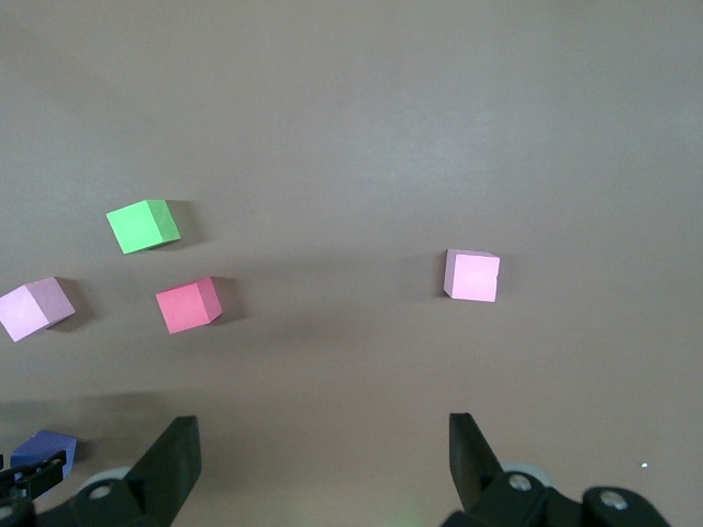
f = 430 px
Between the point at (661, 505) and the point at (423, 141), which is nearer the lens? point at (423, 141)
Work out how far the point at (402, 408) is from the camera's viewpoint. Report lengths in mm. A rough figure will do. 670
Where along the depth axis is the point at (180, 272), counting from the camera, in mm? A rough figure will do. 638
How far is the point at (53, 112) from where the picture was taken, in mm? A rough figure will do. 601
